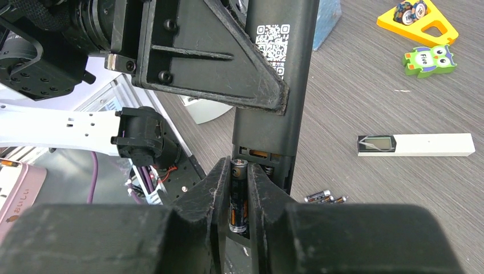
<question>Should the gripper move to the right or to the left in order to pull away from the white bar near (415, 145)?
Options: left | right</question>
<answer>left</answer>
<question>To end up at the slim black bar near (266, 131), does the white bar near (415, 145) have to move farther from the camera or closer to it?
Options: closer | farther</question>
<answer>closer</answer>
<question>Which horizontal direction in the frame leads the slim black bar near (266, 131) to the white bar near (415, 145)?
Options: right | left</question>
<answer>right</answer>
